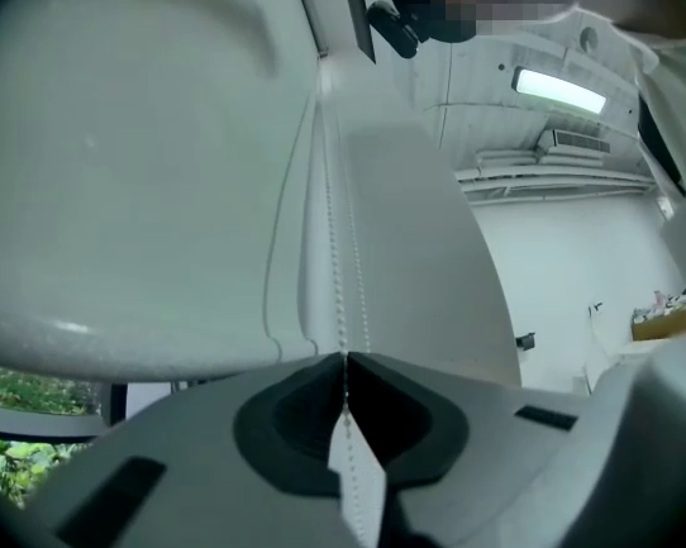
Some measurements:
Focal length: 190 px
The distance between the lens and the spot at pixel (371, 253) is 215mm.
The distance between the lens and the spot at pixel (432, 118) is 1256mm.
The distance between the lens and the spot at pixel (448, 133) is 1378mm.
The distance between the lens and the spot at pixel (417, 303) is 186mm.
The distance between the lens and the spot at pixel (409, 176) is 240mm.
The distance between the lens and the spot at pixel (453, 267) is 187mm.
